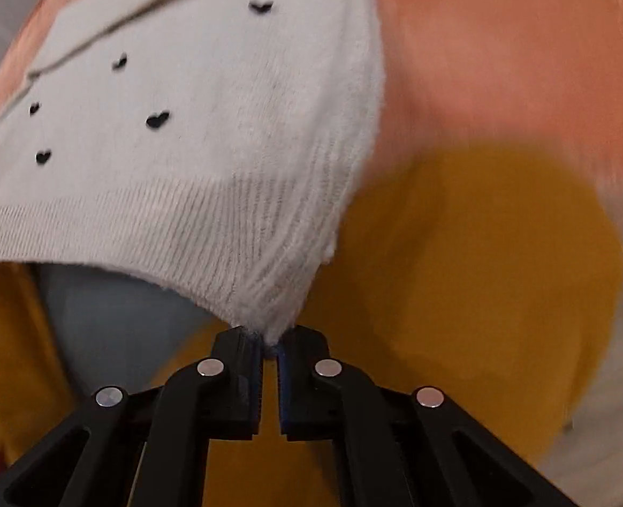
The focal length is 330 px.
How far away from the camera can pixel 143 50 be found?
23.0 cm

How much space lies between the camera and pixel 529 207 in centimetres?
15.9

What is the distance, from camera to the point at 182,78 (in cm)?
20.6

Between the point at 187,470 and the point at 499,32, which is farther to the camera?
the point at 499,32

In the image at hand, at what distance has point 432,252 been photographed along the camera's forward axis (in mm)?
167

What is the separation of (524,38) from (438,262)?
197mm

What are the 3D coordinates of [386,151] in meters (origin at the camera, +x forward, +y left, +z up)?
(0.191, -0.047, 0.061)

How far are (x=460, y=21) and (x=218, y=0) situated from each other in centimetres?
21.4

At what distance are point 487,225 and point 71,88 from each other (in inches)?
15.29

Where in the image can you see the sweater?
[195, 121]

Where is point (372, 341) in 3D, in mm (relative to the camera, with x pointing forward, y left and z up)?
(167, -33, -46)

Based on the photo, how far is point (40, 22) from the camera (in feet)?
1.296

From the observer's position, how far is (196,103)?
0.194m

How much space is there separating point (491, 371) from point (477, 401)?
0.058ft

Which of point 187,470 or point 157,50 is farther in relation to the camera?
point 157,50

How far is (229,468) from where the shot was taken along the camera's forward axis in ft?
0.539

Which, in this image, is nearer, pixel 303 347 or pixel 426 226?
pixel 303 347

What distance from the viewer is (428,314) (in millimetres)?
163
